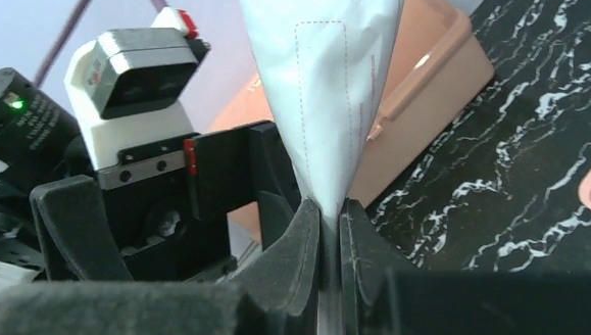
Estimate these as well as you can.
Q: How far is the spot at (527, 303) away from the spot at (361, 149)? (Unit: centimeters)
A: 9.9 cm.
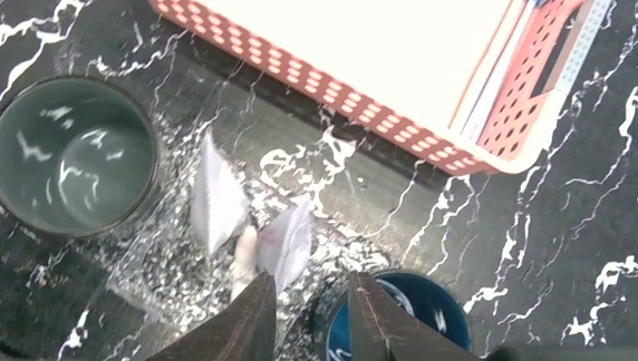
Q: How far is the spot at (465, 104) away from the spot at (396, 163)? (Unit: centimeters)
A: 7.4 cm.
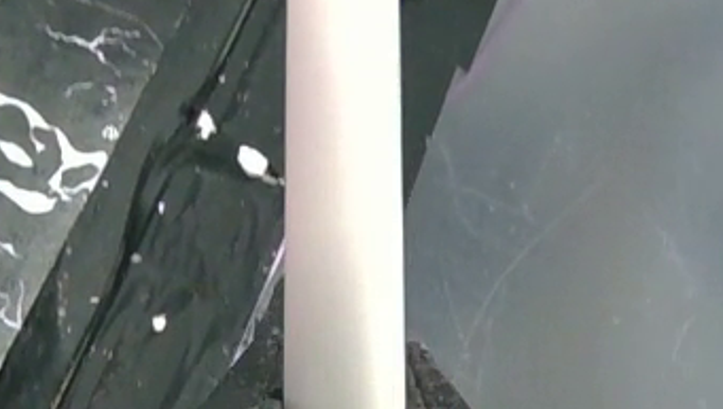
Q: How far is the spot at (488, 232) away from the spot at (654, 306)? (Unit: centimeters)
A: 13.4 cm.
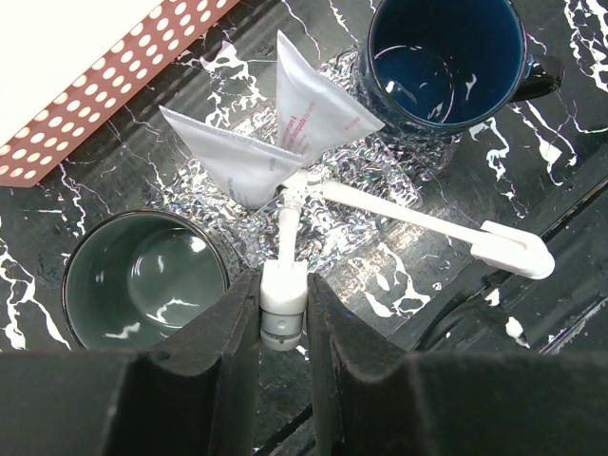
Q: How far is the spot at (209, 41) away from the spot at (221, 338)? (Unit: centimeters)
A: 27.9 cm.
